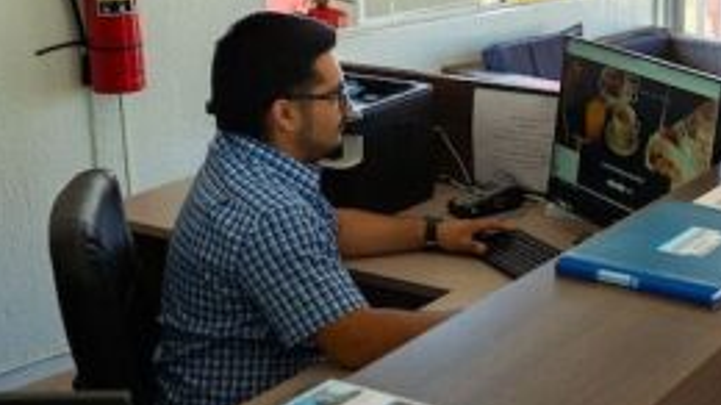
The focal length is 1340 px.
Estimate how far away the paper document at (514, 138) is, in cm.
319.1
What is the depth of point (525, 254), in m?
2.760
